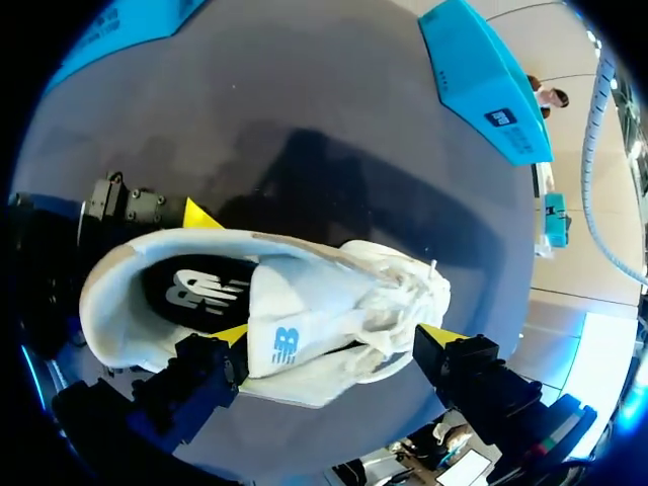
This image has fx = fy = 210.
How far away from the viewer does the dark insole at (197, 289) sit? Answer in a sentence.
Along the camera's viewing axis, the dark insole at (197, 289) is 11.8 cm out.
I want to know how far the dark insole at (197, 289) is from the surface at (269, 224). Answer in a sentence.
The distance from the dark insole at (197, 289) to the surface at (269, 224) is 8.1 cm.
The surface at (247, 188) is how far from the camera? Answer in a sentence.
From the lens, the surface at (247, 188) is about 16.3 cm away.
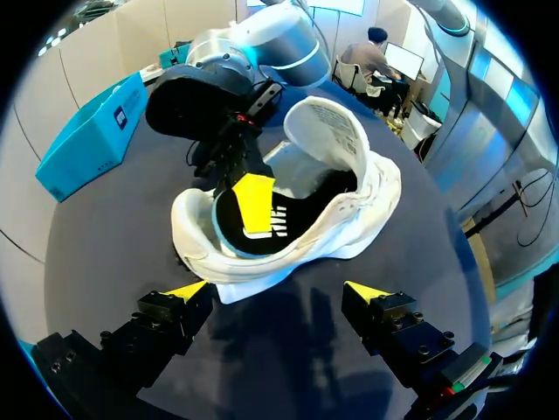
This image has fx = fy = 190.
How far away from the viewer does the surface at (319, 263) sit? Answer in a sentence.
Along the camera's viewing axis, the surface at (319, 263) is 20.8 cm out.
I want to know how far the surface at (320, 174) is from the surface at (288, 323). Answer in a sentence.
The distance from the surface at (320, 174) to the surface at (288, 323) is 15.8 cm.
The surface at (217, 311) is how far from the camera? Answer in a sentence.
From the lens, the surface at (217, 311) is about 17.6 cm away.
